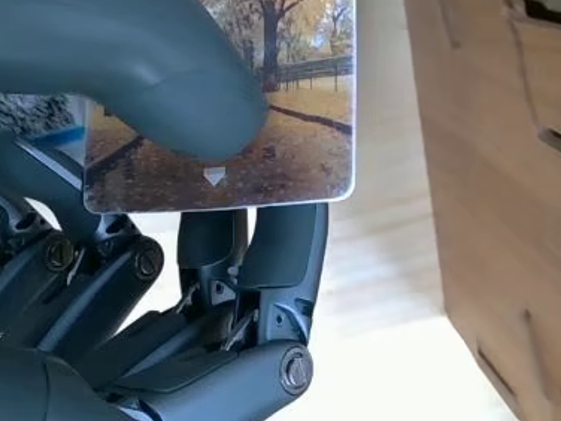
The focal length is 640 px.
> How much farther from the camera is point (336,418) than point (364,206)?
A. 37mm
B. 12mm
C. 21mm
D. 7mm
A
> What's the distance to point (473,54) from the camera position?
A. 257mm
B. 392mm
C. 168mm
C
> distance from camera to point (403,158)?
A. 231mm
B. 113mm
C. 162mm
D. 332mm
A
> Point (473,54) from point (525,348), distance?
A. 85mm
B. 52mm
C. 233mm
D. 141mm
A
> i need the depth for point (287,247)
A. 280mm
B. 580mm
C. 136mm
C
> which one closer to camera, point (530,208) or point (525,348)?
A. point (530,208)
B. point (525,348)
A
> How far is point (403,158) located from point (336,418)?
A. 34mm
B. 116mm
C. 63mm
B
